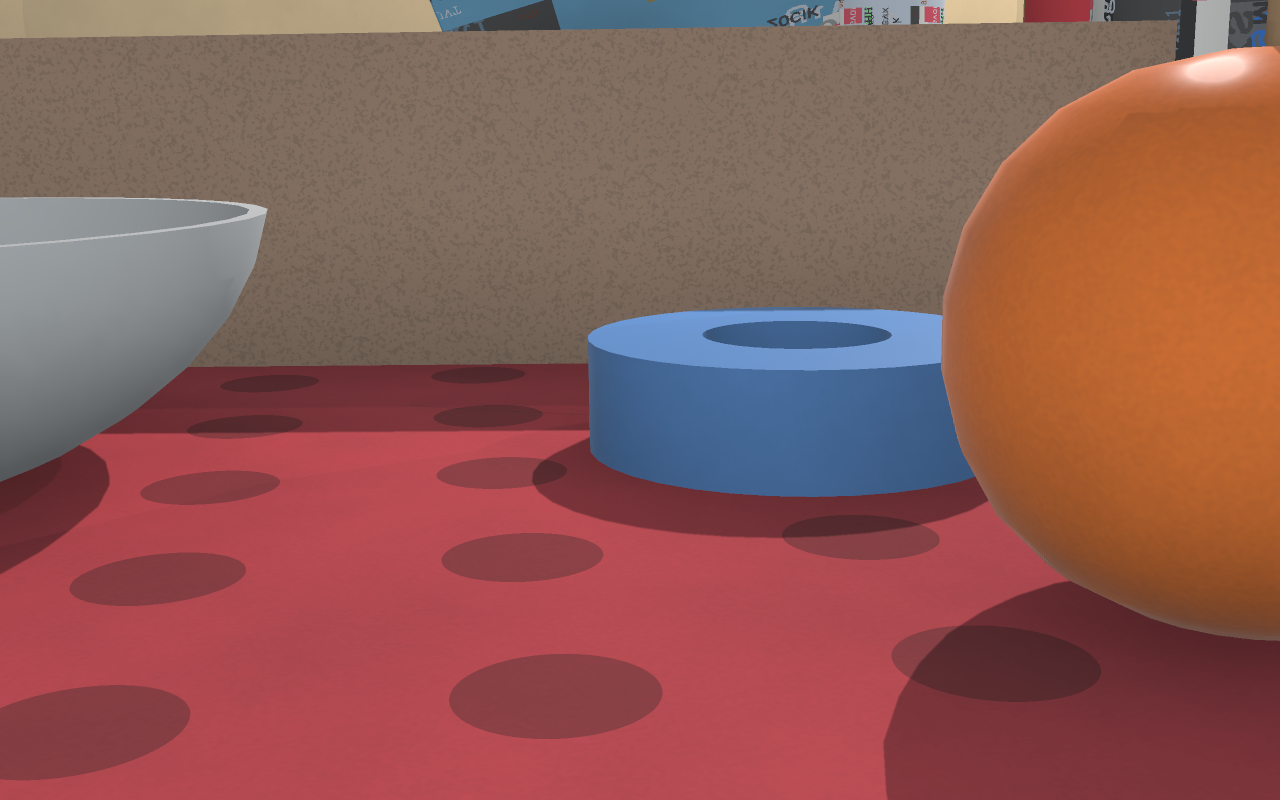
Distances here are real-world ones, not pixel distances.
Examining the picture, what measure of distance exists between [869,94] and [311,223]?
0.129 meters

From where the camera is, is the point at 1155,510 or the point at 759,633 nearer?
the point at 1155,510

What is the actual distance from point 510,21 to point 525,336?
12.04 inches

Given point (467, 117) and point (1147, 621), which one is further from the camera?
point (467, 117)

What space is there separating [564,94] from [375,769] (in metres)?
0.217

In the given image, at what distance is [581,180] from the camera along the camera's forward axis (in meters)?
0.318

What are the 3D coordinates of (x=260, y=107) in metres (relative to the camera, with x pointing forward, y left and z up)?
(0.317, 0.085, 0.066)

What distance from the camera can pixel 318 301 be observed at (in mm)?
325

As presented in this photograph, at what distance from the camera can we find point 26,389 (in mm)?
182

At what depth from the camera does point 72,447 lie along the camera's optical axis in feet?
0.712

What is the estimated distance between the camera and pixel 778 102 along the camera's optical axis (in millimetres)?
314

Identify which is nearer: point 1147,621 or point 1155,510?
point 1155,510

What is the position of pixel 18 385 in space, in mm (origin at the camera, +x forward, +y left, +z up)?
(181, 80, 2)

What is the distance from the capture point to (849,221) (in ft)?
1.044

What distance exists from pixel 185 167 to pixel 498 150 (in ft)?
0.235

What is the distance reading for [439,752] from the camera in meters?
0.125

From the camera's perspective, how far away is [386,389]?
297 mm

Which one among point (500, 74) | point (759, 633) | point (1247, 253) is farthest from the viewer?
point (500, 74)

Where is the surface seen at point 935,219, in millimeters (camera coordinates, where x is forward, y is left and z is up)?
(318, -67, 41)

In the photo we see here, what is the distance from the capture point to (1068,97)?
31.2 centimetres

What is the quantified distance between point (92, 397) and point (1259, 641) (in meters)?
0.152

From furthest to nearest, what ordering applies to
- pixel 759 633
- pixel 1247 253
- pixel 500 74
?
1. pixel 500 74
2. pixel 759 633
3. pixel 1247 253

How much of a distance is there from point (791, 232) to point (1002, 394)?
18.3 centimetres
